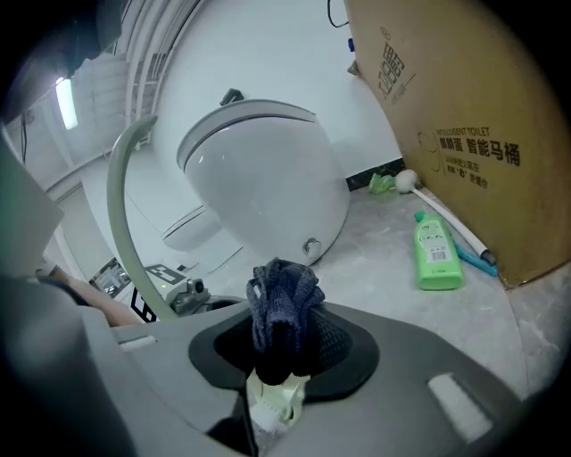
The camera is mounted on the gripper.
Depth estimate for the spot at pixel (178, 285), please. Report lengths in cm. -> About 15.0 cm
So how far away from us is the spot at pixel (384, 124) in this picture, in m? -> About 0.538 m
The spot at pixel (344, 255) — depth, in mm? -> About 371 mm
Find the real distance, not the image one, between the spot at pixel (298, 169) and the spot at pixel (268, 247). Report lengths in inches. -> About 9.1 in
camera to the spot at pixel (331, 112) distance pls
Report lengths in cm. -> About 63.8 cm
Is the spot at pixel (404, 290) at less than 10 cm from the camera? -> No
